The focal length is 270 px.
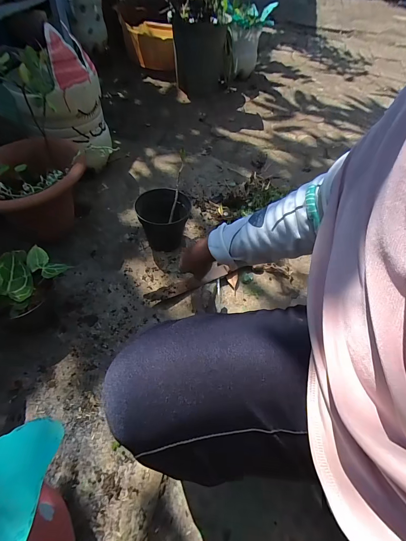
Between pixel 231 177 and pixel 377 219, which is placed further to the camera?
pixel 231 177

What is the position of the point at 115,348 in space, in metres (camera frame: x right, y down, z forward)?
(-0.189, 0.169, 0.593)

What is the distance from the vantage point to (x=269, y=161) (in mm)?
1163

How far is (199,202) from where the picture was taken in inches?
35.86

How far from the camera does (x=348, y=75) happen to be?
1.986 metres

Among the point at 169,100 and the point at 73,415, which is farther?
the point at 169,100

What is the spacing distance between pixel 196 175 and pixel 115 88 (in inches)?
34.55

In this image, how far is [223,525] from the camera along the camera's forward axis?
0.460 m

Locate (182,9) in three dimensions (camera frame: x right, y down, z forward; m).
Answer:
(-0.095, -1.238, 1.302)

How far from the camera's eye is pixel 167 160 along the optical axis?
1042 mm

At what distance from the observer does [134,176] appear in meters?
0.969

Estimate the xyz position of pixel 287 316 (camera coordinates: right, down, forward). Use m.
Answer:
(0.106, 0.058, 0.346)

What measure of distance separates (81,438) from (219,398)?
390mm

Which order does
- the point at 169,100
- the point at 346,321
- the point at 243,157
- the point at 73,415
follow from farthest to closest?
the point at 169,100 → the point at 243,157 → the point at 73,415 → the point at 346,321

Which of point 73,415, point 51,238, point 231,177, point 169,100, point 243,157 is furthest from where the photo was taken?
point 169,100

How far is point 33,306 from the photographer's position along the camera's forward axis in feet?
1.727

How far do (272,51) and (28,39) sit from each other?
6.018 ft

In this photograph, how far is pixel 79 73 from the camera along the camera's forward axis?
2.302ft

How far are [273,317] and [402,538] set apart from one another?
0.647 feet

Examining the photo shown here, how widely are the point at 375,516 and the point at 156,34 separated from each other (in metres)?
1.976

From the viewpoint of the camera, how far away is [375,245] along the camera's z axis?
16.7cm

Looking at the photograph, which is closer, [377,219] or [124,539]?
[377,219]

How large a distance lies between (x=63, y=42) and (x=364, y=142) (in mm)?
766
